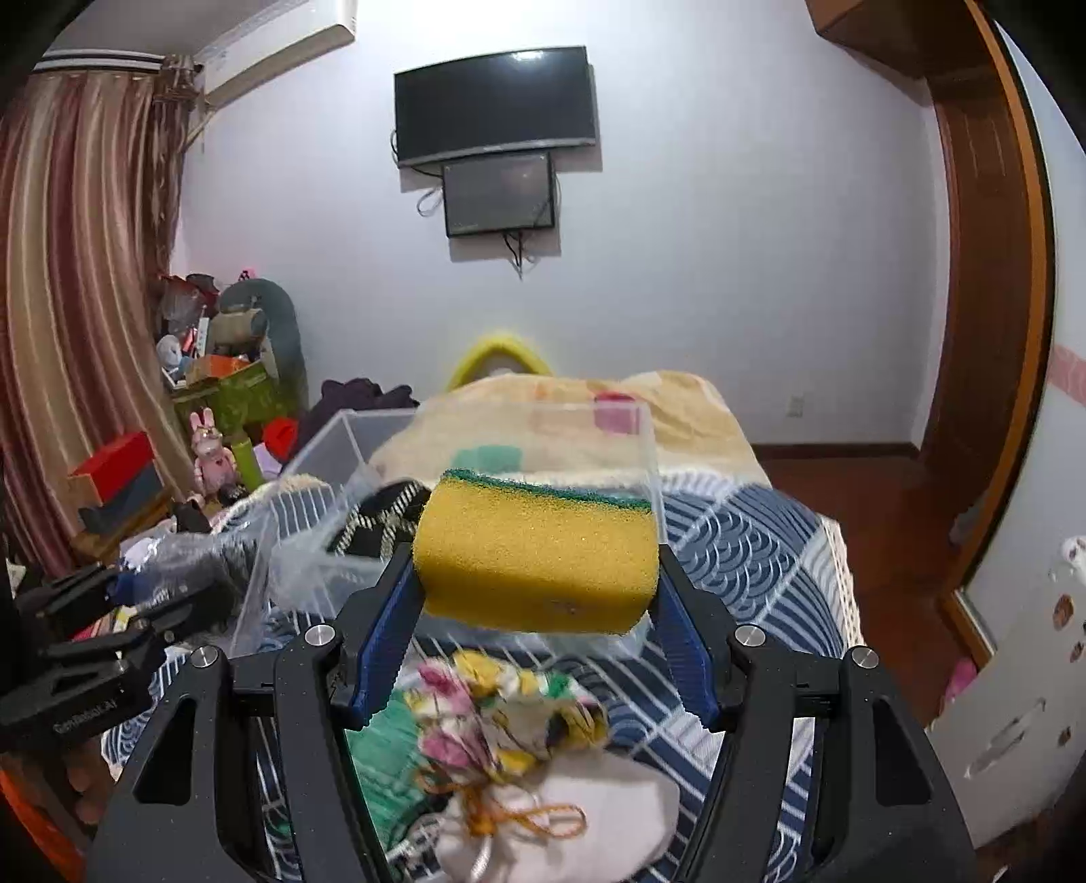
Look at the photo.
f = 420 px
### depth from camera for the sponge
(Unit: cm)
Looks like 10.1 cm.

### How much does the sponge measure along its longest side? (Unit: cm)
close to 6.3 cm

